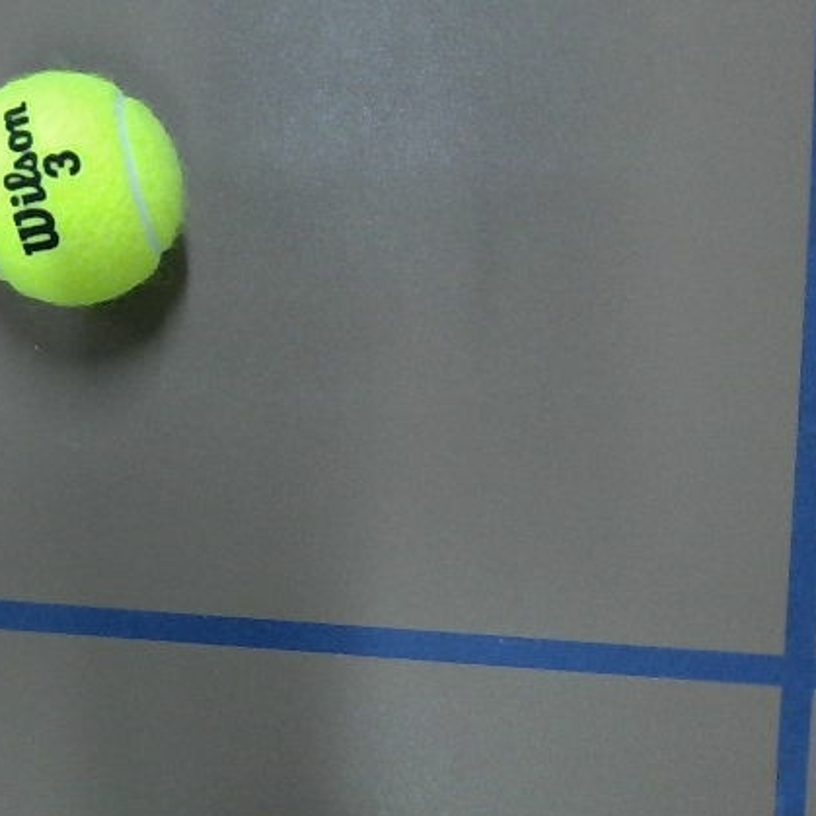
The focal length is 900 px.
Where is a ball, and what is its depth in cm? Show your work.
Position in the image: (65, 166)
Opposite edges: (2, 279), (128, 96)
Span in pixels = √((128 − 2)² + (279 − 96)²) = 222 px
Real span ≈ 6.4 cm
Depth = focal length × real span / span in pixels = 900 × 6.4 / 222 = 25.9 cm
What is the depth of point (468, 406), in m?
0.301
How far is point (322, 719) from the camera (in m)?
0.302
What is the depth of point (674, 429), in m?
0.296
